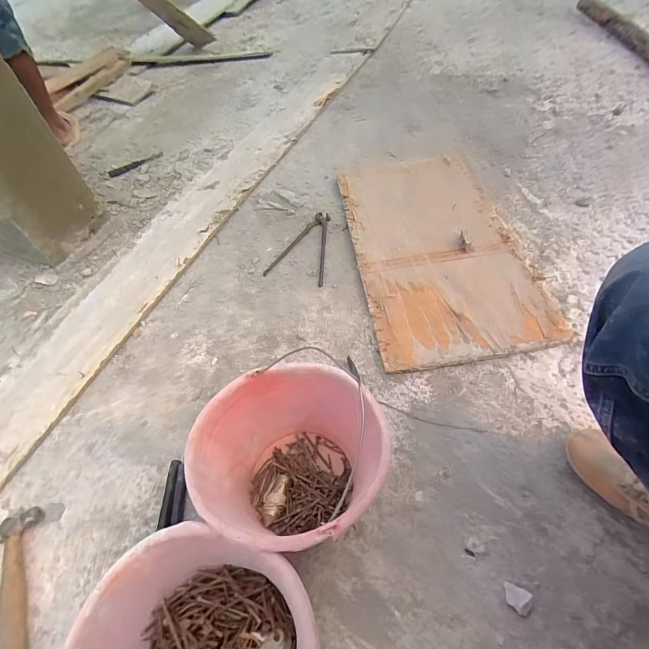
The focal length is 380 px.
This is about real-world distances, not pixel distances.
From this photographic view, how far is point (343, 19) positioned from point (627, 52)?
1268 mm

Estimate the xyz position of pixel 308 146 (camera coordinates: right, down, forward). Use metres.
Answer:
(-0.049, -0.554, 1.199)

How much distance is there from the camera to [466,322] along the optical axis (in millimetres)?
741

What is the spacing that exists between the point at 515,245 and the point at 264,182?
68.2 cm

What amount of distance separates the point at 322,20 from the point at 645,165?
5.384 ft

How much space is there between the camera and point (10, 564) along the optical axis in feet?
1.833

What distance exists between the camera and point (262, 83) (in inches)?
57.50

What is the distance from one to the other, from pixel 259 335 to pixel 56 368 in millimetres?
399

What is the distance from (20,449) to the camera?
66.7 centimetres

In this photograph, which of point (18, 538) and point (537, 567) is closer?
point (537, 567)

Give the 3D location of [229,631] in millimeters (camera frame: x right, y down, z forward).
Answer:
(-115, 370, 464)

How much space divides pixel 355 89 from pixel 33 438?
147.8 centimetres

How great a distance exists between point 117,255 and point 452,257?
798mm

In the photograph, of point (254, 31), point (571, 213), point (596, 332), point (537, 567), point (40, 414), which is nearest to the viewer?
point (596, 332)

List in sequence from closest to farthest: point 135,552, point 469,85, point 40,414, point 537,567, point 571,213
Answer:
point 135,552, point 537,567, point 40,414, point 571,213, point 469,85

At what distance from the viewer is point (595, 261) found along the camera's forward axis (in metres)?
0.818

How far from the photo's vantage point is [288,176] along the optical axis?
110.0cm

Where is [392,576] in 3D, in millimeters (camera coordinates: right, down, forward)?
(93, 344, 524)

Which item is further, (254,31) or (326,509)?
(254,31)

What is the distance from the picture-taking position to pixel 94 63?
147.6 centimetres

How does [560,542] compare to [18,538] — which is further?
[18,538]

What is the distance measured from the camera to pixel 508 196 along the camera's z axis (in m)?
0.981

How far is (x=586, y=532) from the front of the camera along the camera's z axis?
0.529 m
